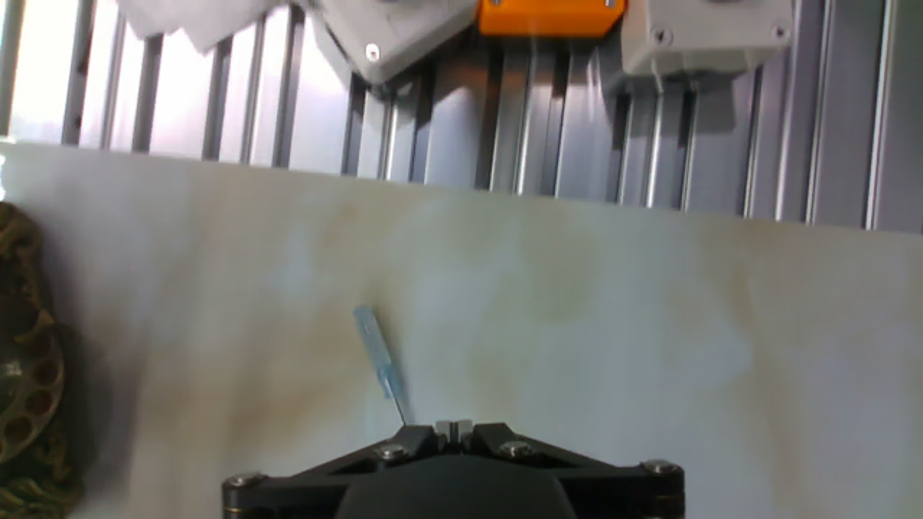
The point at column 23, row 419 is 7.1 centimetres above the table.
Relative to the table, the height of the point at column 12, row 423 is 7.4 centimetres.
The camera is 38.3 centimetres above the table.
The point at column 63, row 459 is 2.0 centimetres above the table.
